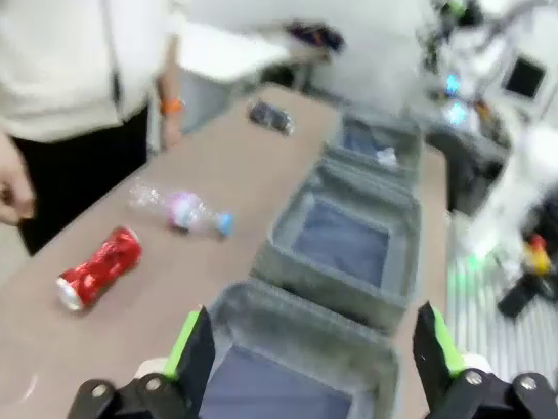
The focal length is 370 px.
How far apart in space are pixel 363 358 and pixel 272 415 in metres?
0.127

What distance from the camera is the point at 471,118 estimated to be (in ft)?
6.060

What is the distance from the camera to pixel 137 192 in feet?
1.851

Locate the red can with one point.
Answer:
(99,268)

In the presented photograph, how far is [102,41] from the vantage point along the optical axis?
52.0 cm

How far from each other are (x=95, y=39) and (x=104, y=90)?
3.88 inches

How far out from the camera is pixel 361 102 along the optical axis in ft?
12.247

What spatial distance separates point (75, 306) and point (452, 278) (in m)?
0.809

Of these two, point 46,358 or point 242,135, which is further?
point 242,135

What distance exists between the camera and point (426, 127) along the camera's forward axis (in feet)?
6.047

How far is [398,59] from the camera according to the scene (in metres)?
3.342

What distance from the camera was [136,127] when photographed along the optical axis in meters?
0.752

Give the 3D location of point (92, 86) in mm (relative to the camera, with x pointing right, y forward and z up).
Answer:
(-316, 554, 209)

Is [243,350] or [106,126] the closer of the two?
[243,350]

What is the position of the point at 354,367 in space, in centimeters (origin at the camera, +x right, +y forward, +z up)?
(9.2, 42.1, -19.3)

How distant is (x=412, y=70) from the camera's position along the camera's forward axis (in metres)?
3.336

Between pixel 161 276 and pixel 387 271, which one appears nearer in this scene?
pixel 161 276

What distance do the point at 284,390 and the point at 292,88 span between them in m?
3.174
